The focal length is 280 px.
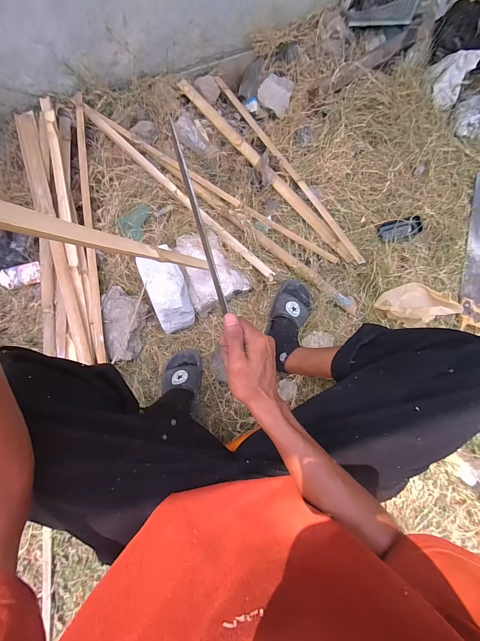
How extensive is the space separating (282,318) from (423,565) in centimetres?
52.1

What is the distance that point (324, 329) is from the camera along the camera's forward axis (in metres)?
0.751

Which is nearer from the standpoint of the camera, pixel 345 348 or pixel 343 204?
pixel 345 348

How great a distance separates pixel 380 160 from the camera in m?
0.778

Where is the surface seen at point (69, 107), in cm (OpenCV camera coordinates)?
(-47.7, -59.6, 78.0)

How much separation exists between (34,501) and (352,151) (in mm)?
982

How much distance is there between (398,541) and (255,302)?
1.877ft

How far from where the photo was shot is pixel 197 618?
0.222m

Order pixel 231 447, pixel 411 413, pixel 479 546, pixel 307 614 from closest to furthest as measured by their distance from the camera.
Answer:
pixel 307 614, pixel 411 413, pixel 231 447, pixel 479 546

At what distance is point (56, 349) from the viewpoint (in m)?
0.695

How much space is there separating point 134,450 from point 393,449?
1.176 feet

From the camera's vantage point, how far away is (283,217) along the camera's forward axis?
80.7 centimetres

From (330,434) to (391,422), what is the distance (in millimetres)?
90

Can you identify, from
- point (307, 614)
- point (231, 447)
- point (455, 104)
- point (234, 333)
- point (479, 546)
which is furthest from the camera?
point (455, 104)

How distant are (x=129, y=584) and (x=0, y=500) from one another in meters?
0.126

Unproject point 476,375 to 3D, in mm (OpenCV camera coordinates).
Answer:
(315, 73, 370)

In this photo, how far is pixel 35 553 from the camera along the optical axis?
2.267 feet

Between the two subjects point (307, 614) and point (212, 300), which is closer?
point (307, 614)

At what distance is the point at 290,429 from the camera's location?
0.323m

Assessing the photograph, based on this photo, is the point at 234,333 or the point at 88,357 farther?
the point at 88,357

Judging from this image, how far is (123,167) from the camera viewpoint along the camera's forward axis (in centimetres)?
77.5

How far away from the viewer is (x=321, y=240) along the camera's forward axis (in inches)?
30.38

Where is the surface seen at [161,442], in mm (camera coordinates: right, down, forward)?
(-109, 168, 385)
